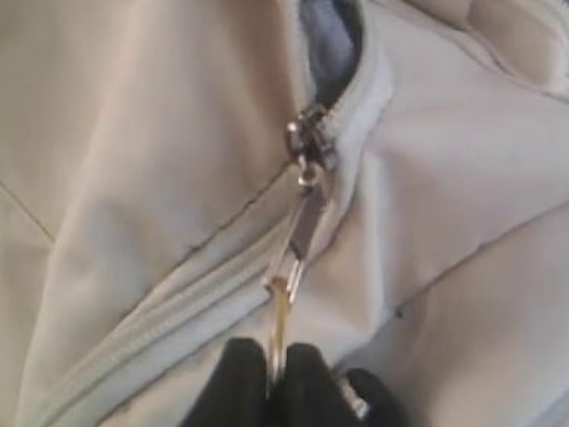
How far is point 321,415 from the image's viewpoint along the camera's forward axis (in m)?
0.092

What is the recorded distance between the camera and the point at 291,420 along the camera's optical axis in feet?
0.302

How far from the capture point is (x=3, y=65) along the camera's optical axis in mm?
335

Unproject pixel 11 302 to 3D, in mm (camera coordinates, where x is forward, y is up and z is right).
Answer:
(316, -38, -118)

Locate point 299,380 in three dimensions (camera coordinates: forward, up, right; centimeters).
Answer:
(10.2, -2.3, 0.2)

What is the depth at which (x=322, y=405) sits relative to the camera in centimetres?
9.5

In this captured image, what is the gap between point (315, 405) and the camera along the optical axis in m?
0.095

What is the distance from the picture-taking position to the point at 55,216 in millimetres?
323

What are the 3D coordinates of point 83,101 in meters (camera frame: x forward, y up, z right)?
(0.328, 0.051, -0.091)

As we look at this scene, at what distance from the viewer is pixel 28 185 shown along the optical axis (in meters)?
0.327

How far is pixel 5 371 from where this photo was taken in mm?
309

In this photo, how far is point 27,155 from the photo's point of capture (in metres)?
0.329
